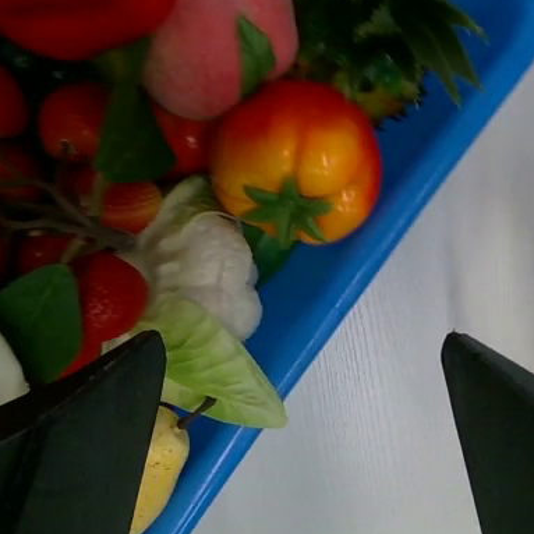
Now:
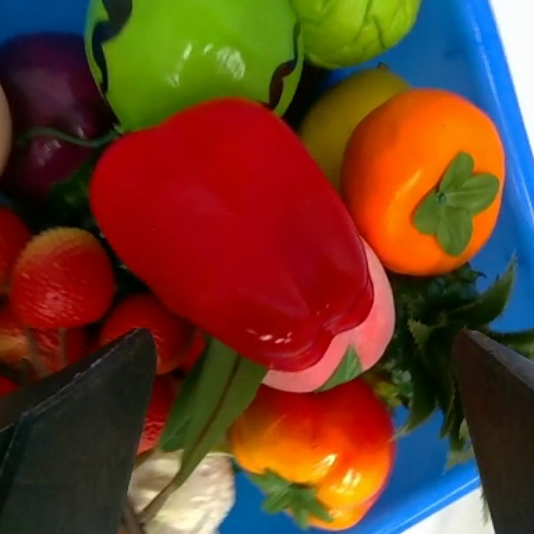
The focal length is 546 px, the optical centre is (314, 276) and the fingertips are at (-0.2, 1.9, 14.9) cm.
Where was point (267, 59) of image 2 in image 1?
out of view
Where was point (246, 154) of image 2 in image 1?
out of view
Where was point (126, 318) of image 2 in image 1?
[56, 120]
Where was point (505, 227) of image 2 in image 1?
out of view
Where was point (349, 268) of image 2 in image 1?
out of view
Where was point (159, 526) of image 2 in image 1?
[182, 289]
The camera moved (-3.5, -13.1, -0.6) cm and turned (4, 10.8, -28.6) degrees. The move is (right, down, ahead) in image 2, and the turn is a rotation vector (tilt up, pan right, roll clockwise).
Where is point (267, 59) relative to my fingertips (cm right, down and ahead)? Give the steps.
In image 1: out of view, so can't triangulate
Depth ~ 19.6 cm
Right of the camera = (x - centre x) * depth / focal length = (267 - 314) * 19.6 / 546 = -1.7 cm
Down from the camera = (y - centre y) * depth / focal length = (59 - 276) * 19.6 / 546 = -7.8 cm
Offset = (right, down, depth) - fingertips = (-1.7, -7.8, 19.6) - (-0.2, 1.9, 14.9) = (-1.5, -9.7, 4.7) cm
Between the fingers? no
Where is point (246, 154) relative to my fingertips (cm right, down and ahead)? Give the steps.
In image 1: out of view, so can't triangulate
Depth ~ 17.1 cm
Right of the camera = (x - centre x) * depth / focal length = (246 - 314) * 17.1 / 546 = -2.1 cm
Down from the camera = (y - centre y) * depth / focal length = (154 - 276) * 17.1 / 546 = -3.8 cm
Offset = (right, down, depth) - fingertips = (-2.1, -3.8, 17.1) - (-0.2, 1.9, 14.9) = (-1.9, -5.7, 2.2) cm
Between the fingers? no
